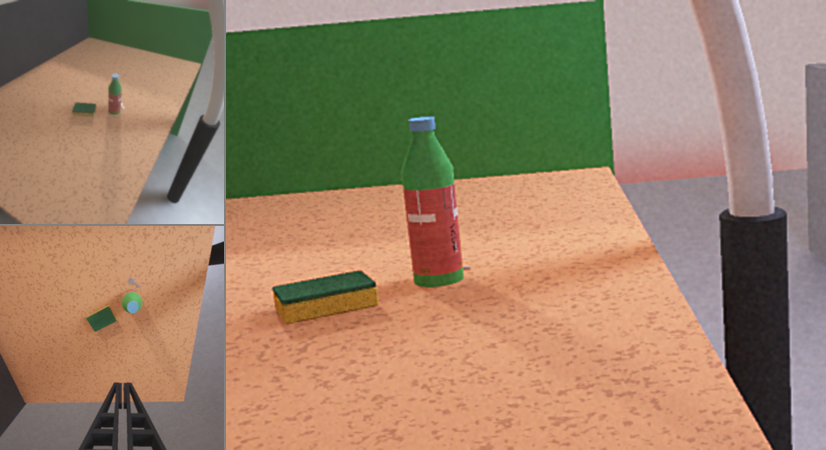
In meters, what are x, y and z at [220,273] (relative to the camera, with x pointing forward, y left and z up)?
(1.087, -0.913, 0.544)

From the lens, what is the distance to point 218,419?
1801 mm

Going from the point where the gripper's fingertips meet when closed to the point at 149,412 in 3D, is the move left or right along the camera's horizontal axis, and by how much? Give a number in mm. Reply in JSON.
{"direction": "right", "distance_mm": 519}

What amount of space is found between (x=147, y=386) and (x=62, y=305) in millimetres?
574

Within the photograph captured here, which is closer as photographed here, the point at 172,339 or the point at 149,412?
the point at 172,339

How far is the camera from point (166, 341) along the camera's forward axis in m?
0.60

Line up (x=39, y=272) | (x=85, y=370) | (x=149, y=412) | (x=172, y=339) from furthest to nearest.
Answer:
(x=149, y=412)
(x=85, y=370)
(x=172, y=339)
(x=39, y=272)

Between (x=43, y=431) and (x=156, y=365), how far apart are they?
2498 mm

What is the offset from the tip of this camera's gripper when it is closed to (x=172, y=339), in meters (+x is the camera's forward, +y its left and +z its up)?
(0.494, -0.264, 0.026)

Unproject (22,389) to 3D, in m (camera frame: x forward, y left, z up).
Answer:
(0.809, 0.504, -0.294)

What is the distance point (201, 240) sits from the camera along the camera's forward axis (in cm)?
43.3

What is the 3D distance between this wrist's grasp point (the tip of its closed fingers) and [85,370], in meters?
0.65

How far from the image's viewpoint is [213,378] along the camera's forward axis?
60.15 inches

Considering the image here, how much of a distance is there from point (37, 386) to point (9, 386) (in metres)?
0.13

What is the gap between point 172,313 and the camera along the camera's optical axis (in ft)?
1.78

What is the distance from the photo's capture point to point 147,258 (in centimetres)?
47.2

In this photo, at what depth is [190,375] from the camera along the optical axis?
153.9 cm

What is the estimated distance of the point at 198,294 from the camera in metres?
0.50

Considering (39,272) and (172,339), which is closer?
(39,272)

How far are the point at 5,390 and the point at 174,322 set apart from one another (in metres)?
0.89

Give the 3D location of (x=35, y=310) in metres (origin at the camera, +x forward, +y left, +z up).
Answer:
(0.598, 0.322, 0.118)

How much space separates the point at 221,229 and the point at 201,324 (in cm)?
74.7

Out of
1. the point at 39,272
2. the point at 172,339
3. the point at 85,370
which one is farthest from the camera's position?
the point at 85,370

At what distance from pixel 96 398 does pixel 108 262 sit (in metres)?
0.69

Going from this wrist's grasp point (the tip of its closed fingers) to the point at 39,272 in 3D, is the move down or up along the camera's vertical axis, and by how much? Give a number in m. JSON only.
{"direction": "up", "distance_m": 0.280}

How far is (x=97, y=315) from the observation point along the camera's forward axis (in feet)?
1.80
